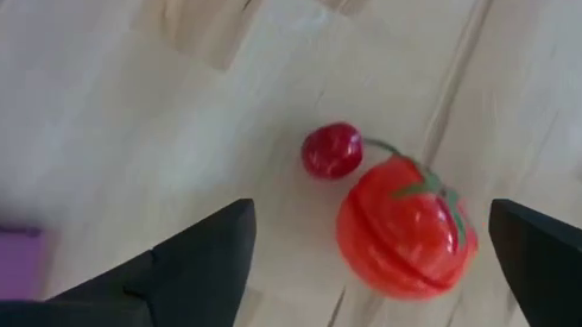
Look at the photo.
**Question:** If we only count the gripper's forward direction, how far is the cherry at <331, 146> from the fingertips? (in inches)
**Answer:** 2.3

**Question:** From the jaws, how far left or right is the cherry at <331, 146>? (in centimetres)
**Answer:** left: 1.8

